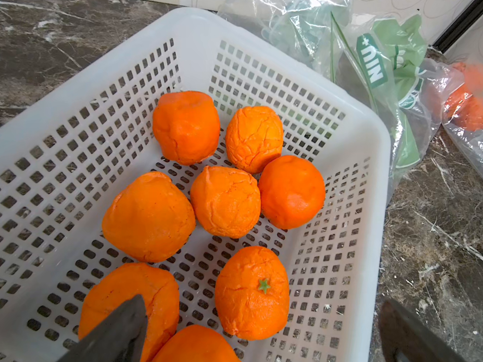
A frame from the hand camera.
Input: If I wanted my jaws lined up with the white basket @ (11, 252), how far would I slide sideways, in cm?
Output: 17.7 centimeters left
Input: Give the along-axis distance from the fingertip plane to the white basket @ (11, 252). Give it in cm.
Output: about 7.0 centimeters
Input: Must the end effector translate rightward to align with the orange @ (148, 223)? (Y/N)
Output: N
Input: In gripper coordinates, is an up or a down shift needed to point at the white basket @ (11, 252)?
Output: down
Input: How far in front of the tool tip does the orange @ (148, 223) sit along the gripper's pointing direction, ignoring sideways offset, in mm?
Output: about 88 millimeters
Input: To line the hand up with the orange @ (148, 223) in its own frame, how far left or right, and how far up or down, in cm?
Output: 8.4 centimeters left; 2.8 centimeters down
